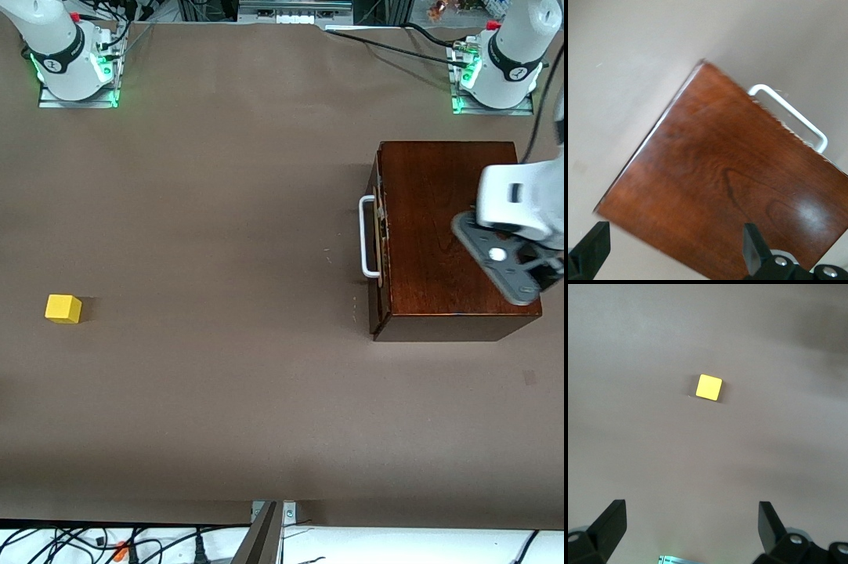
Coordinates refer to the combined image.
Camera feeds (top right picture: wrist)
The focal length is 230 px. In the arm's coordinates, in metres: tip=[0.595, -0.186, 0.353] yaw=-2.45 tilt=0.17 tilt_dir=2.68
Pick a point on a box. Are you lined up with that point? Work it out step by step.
Box: pixel (736, 186)
Where the gripper would land: (676, 162)
Error right in the image ~ 0.086 m
Error up in the image ~ -0.041 m
Image right, in the arm's axes = (cos(yaw), sin(yaw)) = (cos(-2.45), sin(-2.45)) = (-0.770, -0.638)
Image up, in the arm's axes = (-sin(yaw), cos(yaw)) = (0.638, -0.770)
Move = error right * image right + error up * image up = 0.086 * (-0.770, -0.638) + (-0.041) * (0.638, -0.770) = (-0.092, -0.023) m
Goal = tip + move = (0.595, -0.186) + (-0.092, -0.023) = (0.503, -0.209) m
Length of the move = sqrt((-0.092)**2 + (-0.023)**2) = 0.095 m
Lined up (within 0.02 m)? 0.095 >= 0.02, so no
